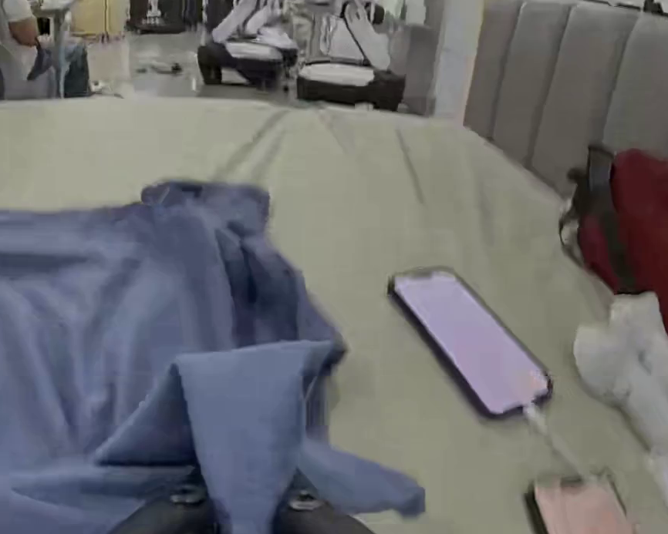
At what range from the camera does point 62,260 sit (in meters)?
0.33

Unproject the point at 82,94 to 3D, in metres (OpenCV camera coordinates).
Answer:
(-0.996, -0.721, 1.491)

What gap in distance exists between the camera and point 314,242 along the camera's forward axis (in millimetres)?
449

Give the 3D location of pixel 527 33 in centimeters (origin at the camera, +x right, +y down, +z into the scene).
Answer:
(40.9, -46.7, 77.1)

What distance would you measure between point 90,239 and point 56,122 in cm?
49.9

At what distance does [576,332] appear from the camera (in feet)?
1.31

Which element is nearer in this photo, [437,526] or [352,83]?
[437,526]

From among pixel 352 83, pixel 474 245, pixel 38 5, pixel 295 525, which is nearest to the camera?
pixel 295 525

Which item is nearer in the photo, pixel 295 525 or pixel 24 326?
pixel 295 525

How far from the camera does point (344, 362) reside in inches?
12.45

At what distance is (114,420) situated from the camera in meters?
0.23

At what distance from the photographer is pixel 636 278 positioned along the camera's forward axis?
436mm

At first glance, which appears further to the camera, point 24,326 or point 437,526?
point 24,326

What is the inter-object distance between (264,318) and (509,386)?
0.636 feet

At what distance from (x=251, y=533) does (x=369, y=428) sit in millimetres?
198

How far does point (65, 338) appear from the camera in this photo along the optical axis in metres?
0.26

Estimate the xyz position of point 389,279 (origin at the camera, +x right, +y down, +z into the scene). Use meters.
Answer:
(0.052, 0.011, 0.407)

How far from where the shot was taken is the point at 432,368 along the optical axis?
32.8 cm

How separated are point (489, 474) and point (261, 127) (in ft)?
2.23

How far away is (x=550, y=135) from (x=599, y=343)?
52.3 cm

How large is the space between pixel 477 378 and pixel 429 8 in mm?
3275

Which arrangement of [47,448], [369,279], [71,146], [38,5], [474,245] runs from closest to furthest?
[47,448], [369,279], [474,245], [71,146], [38,5]

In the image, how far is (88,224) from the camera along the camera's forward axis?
38.8 cm
